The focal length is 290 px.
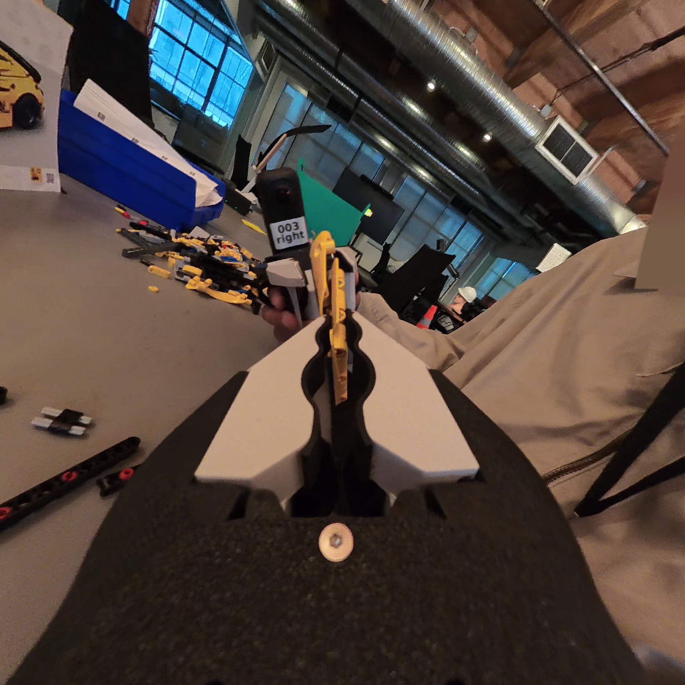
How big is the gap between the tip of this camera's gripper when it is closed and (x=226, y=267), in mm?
348

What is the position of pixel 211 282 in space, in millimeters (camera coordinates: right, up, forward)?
(-177, 80, 387)

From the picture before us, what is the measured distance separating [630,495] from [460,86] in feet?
13.62

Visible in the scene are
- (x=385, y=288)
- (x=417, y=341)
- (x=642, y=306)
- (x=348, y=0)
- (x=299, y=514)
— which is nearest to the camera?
(x=299, y=514)

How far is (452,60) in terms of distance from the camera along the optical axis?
9.284ft

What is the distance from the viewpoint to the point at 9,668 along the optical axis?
97 mm

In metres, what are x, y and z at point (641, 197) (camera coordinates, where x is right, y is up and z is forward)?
(3.831, 1.859, 3.685)

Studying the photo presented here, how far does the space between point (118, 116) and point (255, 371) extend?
76.2 centimetres

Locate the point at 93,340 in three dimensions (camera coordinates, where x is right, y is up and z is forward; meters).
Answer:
(-0.197, 0.002, 0.227)

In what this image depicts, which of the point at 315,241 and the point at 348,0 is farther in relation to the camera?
the point at 348,0

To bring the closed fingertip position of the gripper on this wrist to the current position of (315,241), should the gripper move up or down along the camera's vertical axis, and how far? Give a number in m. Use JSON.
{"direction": "up", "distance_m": 0.045}

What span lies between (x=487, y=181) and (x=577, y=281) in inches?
215.93

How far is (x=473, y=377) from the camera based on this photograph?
358 mm

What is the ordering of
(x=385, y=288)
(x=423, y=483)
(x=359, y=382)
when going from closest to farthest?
(x=423, y=483) < (x=359, y=382) < (x=385, y=288)

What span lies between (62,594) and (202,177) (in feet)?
2.36

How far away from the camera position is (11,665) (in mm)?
97

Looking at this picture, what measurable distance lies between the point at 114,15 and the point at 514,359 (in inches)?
68.89

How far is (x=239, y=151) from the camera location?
109.44 inches

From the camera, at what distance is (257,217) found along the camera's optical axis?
1.20m

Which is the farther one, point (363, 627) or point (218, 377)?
point (218, 377)

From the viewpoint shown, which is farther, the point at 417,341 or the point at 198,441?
the point at 417,341

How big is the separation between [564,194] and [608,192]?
413mm

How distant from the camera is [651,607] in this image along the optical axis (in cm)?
14.9

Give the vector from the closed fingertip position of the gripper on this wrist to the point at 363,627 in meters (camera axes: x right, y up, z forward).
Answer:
(0.003, -0.055, -0.112)

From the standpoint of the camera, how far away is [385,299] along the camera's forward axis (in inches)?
59.62

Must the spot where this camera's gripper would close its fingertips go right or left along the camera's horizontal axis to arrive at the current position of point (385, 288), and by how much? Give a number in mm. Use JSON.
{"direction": "right", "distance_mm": 239}

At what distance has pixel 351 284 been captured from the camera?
203 millimetres
